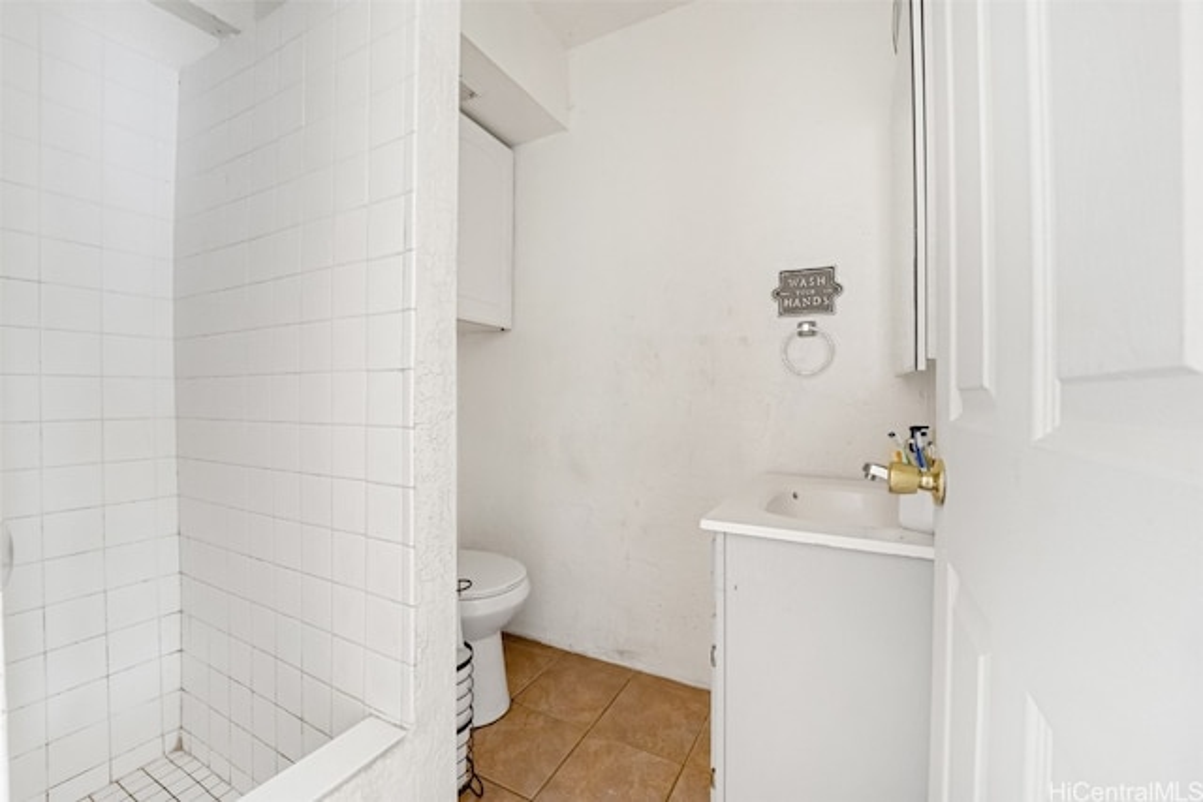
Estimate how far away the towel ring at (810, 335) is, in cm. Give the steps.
Edges: (808, 319), (808, 378)
Physical span ~ 20.1 cm
Span in the image = 378 - 319 = 59 px
Focal length ~ 470 px
Distance = focal length * physical span / span in the image = 470 * 20.1 / 59 = 160.1 cm
